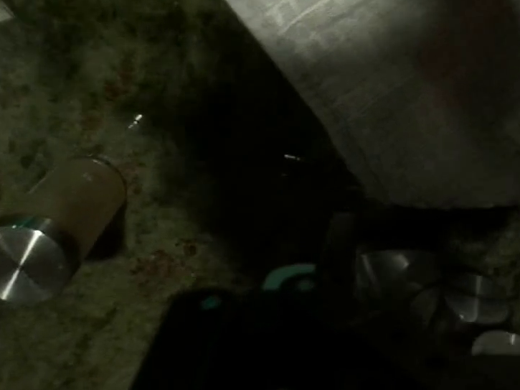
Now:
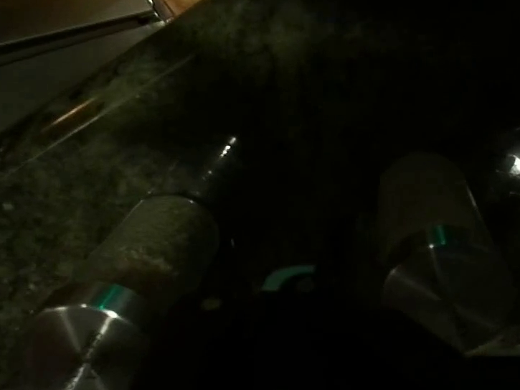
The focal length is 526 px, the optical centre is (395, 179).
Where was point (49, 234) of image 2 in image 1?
out of view
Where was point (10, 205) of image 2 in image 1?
out of view
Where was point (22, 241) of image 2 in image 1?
out of view
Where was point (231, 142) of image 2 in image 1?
out of view
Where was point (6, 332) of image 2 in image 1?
out of view
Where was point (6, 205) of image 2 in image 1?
out of view
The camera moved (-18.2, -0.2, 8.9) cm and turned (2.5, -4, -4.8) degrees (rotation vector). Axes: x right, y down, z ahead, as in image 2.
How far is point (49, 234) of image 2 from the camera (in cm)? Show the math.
Same point in image 1: out of view, so can't triangulate
Depth by eye ~ 25.1 cm
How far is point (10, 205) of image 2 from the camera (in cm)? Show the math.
Same point in image 1: out of view, so can't triangulate
Depth by eye ~ 24.4 cm
